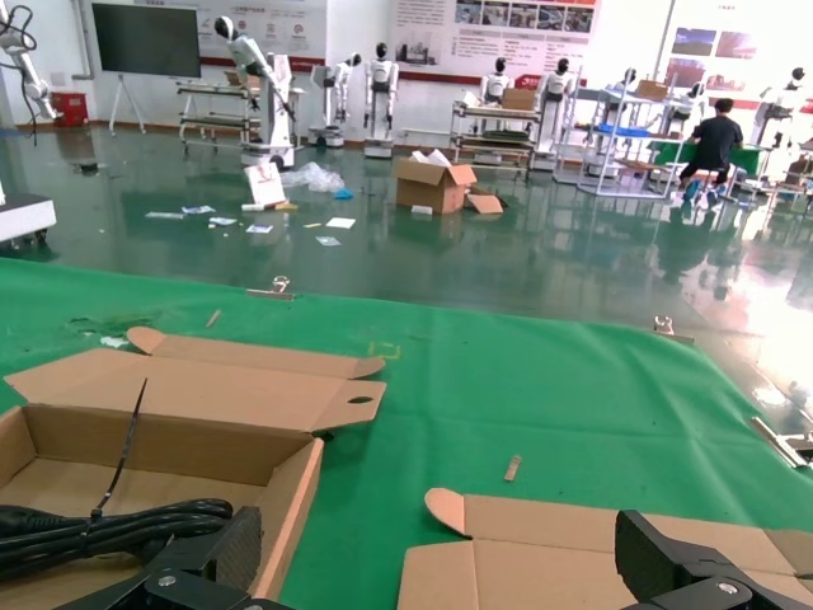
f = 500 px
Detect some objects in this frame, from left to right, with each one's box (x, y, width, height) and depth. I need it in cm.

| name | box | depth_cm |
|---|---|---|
| open cardboard box | [0, 328, 385, 282] | 39.5 |
| black coiled cable | [0, 499, 234, 83] | 30.9 |
| red box | [51, 93, 38, 34] | 569.7 |
| black television screen | [93, 3, 108, 75] | 560.1 |
| humanoid robot | [215, 17, 80, 152] | 509.7 |
| clear plastic bag | [281, 163, 63, 29] | 481.2 |
| humanoid robot | [309, 53, 53, 94] | 576.5 |
| humanoid robot | [365, 43, 34, 116] | 563.4 |
| open cardboard box | [394, 159, 82, 55] | 416.2 |
| open cardboard box | [398, 489, 415, 121] | 35.2 |
| metal cart | [450, 102, 91, 78] | 572.5 |
| humanoid robot | [480, 57, 34, 75] | 539.9 |
| humanoid robot | [536, 58, 37, 96] | 519.1 |
| metal cart | [554, 85, 133, 115] | 504.2 |
| humanoid robot | [605, 67, 33, 56] | 495.7 |
| humanoid robot | [668, 83, 40, 54] | 481.0 |
| humanoid robot | [751, 67, 54, 82] | 482.6 |

